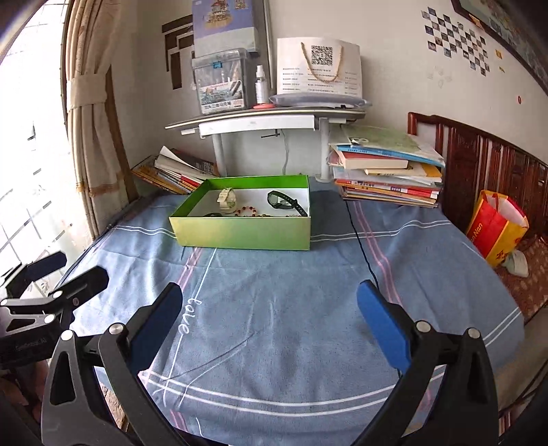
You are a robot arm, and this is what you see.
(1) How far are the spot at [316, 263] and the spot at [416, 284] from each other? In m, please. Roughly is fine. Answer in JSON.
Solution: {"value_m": 0.19}
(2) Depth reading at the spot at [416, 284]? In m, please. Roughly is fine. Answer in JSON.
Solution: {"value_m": 0.29}
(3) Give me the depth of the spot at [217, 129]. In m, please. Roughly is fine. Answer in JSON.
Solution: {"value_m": 0.41}
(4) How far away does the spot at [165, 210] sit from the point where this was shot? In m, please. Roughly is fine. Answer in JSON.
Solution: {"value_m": 0.57}
